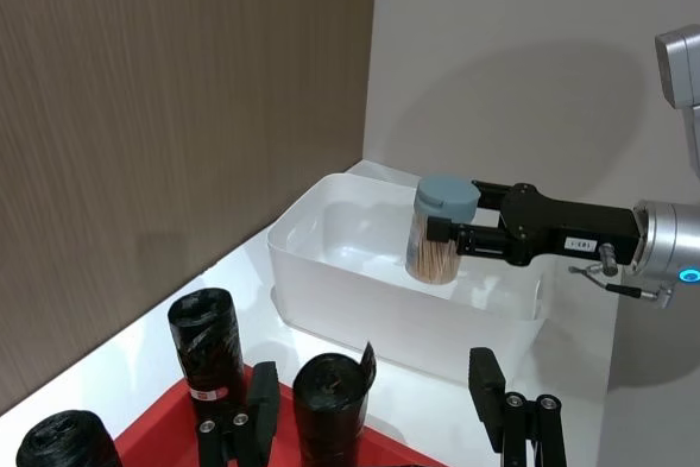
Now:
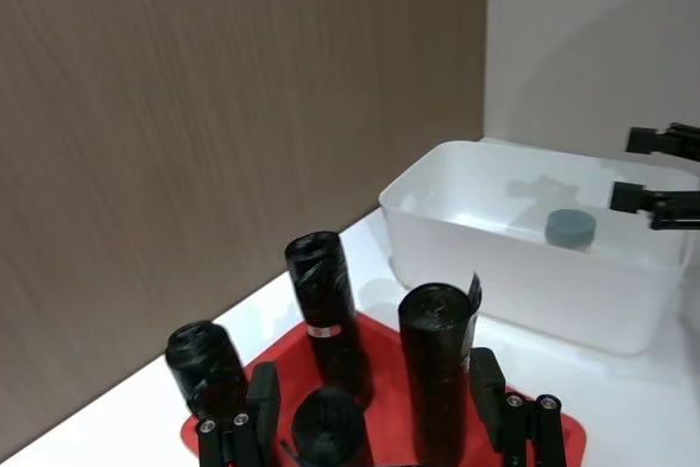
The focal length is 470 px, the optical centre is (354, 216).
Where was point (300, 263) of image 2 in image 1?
[186, 329]
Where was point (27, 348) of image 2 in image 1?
out of view
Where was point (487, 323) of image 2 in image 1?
hidden
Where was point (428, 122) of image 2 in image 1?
[311, 146]
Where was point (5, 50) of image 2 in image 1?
out of view
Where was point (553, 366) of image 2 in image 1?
[428, 404]
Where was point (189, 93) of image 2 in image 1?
[47, 118]
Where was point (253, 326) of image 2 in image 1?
[119, 373]
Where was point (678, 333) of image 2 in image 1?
[529, 364]
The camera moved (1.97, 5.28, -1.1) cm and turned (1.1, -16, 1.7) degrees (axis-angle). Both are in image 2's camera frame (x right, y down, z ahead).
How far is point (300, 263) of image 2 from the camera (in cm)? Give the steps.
Same point in image 1: (186, 329)
Lens distortion: small
Corrected for the turn = (186, 329) rotated by (-1.1, 16, -1.7) degrees = (327, 335)
Parallax in y = 335 − 263 = 72 px
Pixels from centre = 335 − 216 = 119 px
Depth = (focal length × move down − pixels from centre × move ahead) / parallax = (470 × 5.28 − 119 × (-1.1)) / 72 = (2481.6 − (-130.9)) / 72 = 2612.5 / 72 = 36.3 cm
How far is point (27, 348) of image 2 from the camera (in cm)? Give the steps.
Same point in image 1: out of view, so can't triangulate
Depth ≈ 41.4 cm
